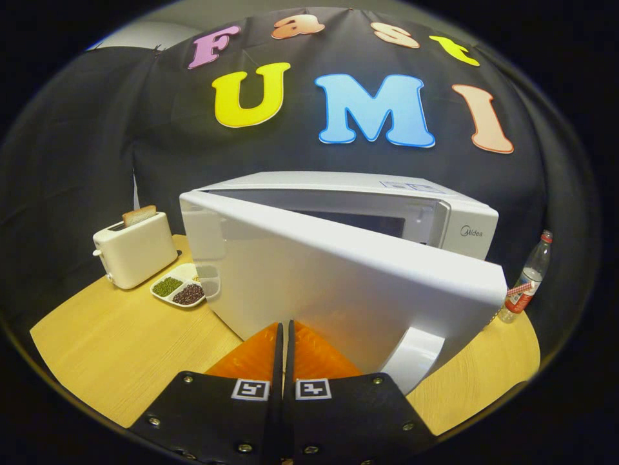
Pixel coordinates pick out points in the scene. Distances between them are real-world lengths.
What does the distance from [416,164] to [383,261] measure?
571 mm

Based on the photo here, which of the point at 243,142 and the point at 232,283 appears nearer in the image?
the point at 232,283

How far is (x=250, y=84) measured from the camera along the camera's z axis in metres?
0.558

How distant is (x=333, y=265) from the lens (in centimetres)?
10.8

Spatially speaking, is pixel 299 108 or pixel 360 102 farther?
pixel 299 108

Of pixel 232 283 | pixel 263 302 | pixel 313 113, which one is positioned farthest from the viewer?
pixel 313 113

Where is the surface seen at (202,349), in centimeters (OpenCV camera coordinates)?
(-16.5, 21.1, 25.2)

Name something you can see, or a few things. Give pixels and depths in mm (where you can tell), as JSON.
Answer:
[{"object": "white microwave", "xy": [452, 219], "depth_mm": 175}, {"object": "white toaster", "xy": [135, 251], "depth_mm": 370}, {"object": "red label", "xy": [521, 301]}]

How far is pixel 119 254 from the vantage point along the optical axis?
326mm

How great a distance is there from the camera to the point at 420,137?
492 millimetres

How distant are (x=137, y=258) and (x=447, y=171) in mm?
860

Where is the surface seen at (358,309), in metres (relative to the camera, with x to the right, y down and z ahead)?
(0.027, 0.048, 0.106)

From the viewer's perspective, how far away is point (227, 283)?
0.216m

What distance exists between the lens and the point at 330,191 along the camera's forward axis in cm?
21.7

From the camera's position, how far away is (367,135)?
0.552 metres

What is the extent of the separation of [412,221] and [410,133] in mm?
471

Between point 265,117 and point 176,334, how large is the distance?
0.733m

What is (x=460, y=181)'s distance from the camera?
0.479 metres
